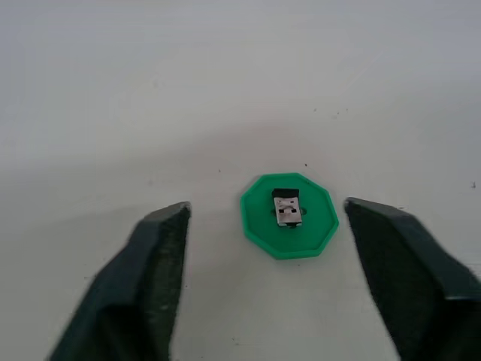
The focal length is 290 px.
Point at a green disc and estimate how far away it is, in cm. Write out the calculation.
Location: (303, 241)
Endpoints: (249, 189), (327, 242)
Size in pixels = sqrt((327 - 249)**2 + (242 - 189)**2) = 94 px
Real size ~ 4.8 cm
Depth = focal length * real size / size in pixels = 290 * 4.8 / 94 = 14.8 cm
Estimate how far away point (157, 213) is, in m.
0.084
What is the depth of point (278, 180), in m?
0.165
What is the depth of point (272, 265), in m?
0.133
